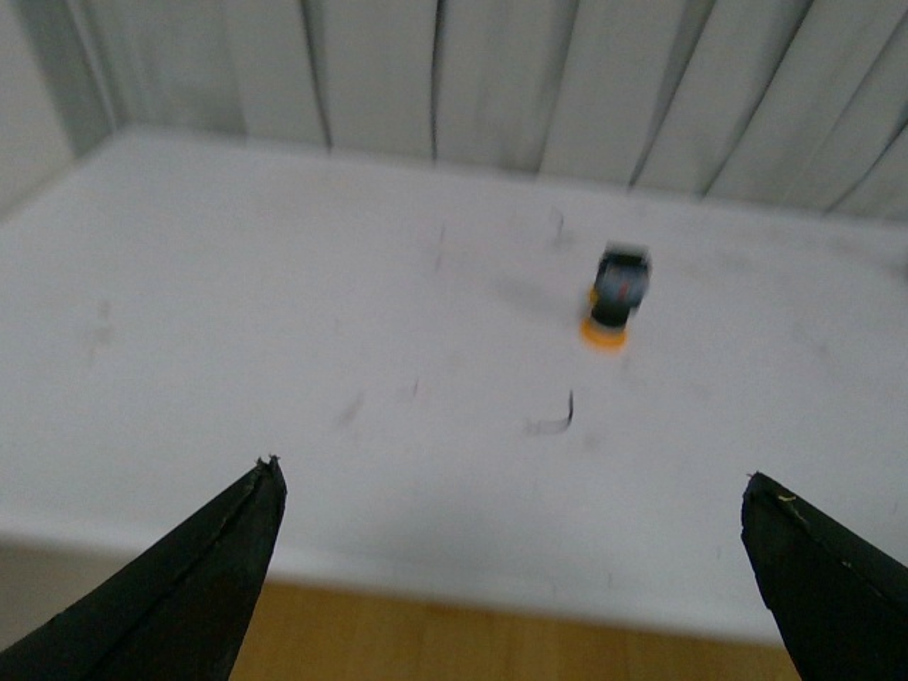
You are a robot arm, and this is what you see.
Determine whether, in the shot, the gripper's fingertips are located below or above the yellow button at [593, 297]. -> below
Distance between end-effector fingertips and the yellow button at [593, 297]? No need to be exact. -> 14 in
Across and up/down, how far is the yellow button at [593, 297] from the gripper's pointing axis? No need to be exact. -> 4 in right, 4 in down
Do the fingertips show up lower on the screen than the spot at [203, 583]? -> no
